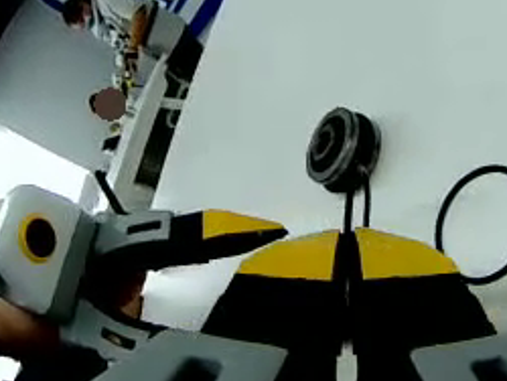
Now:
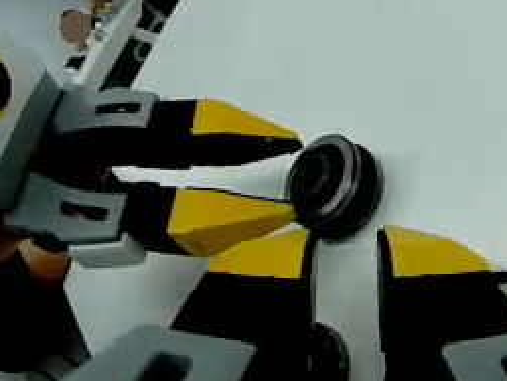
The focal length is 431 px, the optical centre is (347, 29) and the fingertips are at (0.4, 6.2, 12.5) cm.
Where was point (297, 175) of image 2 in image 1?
[312, 145]
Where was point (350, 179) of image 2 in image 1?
[350, 138]
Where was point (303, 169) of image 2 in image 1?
[316, 140]
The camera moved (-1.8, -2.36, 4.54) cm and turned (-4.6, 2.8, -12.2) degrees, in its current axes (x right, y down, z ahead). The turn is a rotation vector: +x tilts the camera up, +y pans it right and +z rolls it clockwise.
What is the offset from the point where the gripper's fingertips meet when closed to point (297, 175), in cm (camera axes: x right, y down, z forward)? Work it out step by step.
In image 1: (312, 145)
Lens distortion: small
Corrected for the turn = (312, 145) rotated by (4.6, -2.8, 12.2) degrees = (272, 97)
Shift in y = 97 − 175 = -78 px
Pixels from centre = 97 − 29 = 68 px
Depth = (focal length × move down − pixels from centre × move ahead) / shift = (431 × (-2.36) − 68 × 4.54) / (-78) = (-1017.16 − 308.72) / (-78) = -1325.88 / (-78) = 17.0 cm
Right of the camera ≈ -2.1 cm
Down from the camera ≈ 6.1 cm
From the fingertips = (right, down, depth) − fingertips = (-2.1, 6.1, 17.0) − (0.4, 6.2, 12.5) = (-2.5, -0.1, 4.5) cm
Would the fingertips close on that exact spot? no
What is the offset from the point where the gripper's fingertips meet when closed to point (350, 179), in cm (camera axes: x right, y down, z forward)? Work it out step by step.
In image 1: (350, 138)
Lens distortion: small
Corrected for the turn = (350, 138) rotated by (4.6, -2.8, 12.2) degrees = (310, 98)
Shift in y = 98 − 179 = -81 px
Pixels from centre = 98 − 29 = 69 px
Depth = (focal length × move down − pixels from centre × move ahead) / shift = (431 × (-2.36) − 69 × 4.54) / (-81) = (-1017.16 − 313.26) / (-81) = -1330.42 / (-81) = 16.4 cm
Right of the camera ≈ 0.1 cm
Down from the camera ≈ 6.0 cm
From the fingertips = (right, down, depth) − fingertips = (0.1, 6.0, 16.4) − (0.4, 6.2, 12.5) = (-0.3, -0.2, 3.9) cm
Would the fingertips close on that exact spot? no
